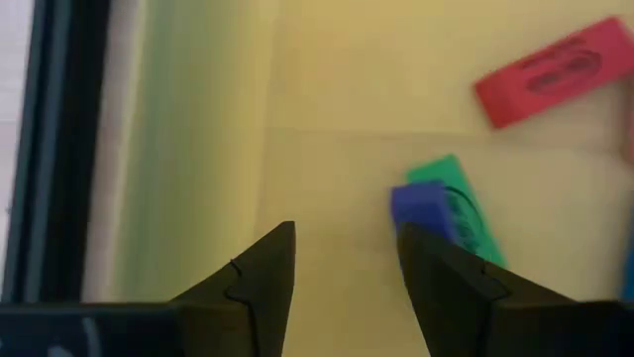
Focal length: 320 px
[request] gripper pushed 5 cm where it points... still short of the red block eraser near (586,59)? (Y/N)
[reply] N
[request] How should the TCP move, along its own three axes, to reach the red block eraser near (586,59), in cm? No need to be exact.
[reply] 8 right, then 6 up, then 2 forward
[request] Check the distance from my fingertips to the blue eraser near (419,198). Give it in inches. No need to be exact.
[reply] 1
